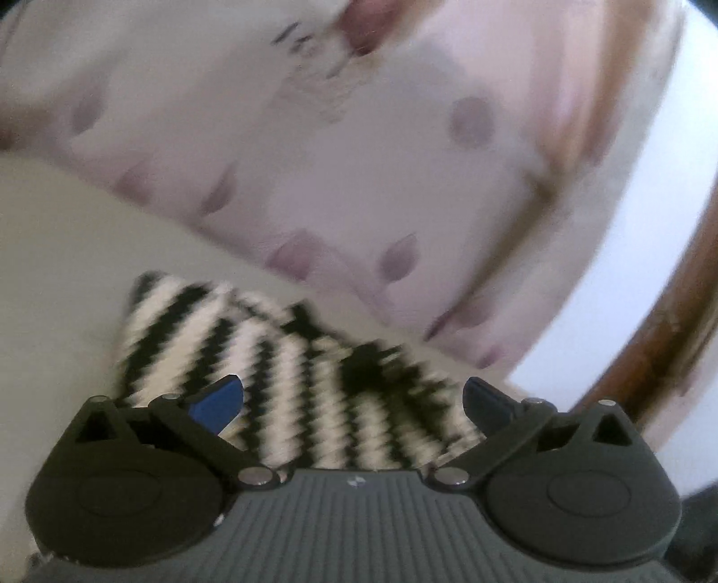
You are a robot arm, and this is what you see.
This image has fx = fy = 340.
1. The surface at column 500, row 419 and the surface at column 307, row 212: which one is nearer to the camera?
the surface at column 500, row 419
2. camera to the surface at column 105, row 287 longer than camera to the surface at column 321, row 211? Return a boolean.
false
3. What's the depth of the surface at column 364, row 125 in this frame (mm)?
about 381 millimetres
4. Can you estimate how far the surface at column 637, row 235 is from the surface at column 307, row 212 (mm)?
about 783 millimetres
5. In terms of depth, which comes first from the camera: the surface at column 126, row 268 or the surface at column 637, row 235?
the surface at column 126, row 268
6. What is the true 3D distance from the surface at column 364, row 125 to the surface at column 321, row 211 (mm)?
about 130 millimetres
